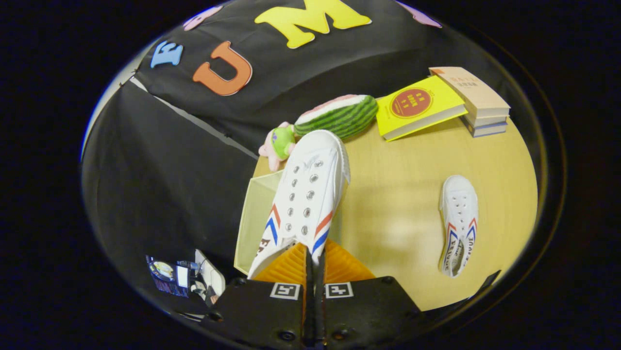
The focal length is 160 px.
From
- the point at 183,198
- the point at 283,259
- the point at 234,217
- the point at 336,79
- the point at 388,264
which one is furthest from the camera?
the point at 234,217

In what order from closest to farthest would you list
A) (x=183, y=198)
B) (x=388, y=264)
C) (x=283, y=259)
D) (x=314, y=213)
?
(x=283, y=259) → (x=314, y=213) → (x=388, y=264) → (x=183, y=198)

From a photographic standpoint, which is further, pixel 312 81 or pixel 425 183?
pixel 312 81

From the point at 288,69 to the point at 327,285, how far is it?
720 millimetres

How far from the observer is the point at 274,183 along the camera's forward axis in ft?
1.412

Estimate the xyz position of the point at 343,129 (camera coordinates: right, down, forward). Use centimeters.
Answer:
(9.3, -15.1, 42.9)

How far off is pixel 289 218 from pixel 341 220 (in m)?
0.269

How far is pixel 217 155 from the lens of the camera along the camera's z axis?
93.7 centimetres

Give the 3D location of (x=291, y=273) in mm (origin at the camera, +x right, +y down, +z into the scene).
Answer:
(-13, 74, 82)

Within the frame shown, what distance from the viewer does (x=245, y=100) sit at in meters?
0.671

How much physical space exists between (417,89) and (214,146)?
1158 millimetres

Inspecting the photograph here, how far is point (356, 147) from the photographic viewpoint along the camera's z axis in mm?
473

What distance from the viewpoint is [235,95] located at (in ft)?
2.074

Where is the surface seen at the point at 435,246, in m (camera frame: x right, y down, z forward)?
(0.267, 0.177, 0.216)

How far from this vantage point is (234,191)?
3.421ft

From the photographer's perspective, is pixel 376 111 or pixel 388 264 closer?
pixel 388 264

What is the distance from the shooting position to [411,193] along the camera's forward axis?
31.3 centimetres

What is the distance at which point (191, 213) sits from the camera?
0.799m

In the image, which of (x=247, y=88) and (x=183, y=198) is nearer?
(x=247, y=88)

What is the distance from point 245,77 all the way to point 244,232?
72.1cm

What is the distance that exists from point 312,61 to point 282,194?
1.976 ft

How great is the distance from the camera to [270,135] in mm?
602

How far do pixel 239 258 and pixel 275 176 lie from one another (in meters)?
0.281
